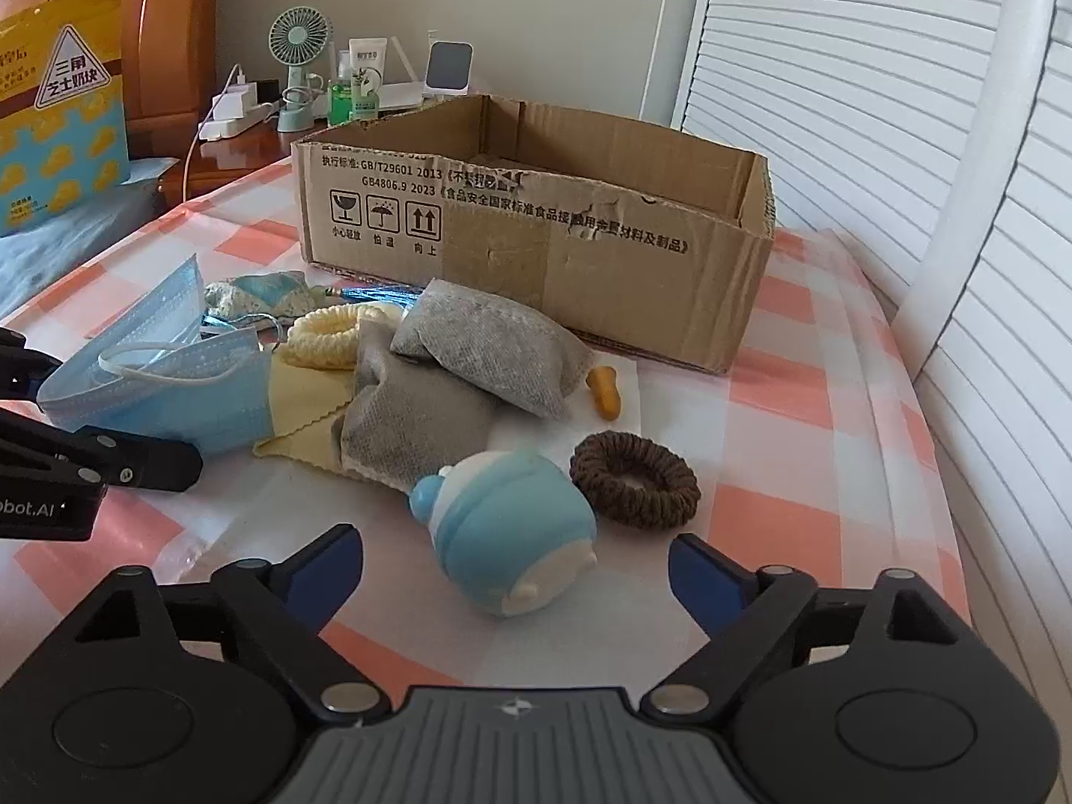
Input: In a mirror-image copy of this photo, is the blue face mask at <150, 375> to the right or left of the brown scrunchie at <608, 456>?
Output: right
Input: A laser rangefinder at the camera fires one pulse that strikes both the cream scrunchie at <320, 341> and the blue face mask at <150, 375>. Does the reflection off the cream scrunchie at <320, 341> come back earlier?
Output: no
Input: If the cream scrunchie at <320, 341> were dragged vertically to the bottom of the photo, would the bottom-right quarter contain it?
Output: no
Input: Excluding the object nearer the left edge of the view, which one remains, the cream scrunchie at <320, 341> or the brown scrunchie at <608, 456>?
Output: the brown scrunchie
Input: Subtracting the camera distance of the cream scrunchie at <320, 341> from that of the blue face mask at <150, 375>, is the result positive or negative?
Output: negative
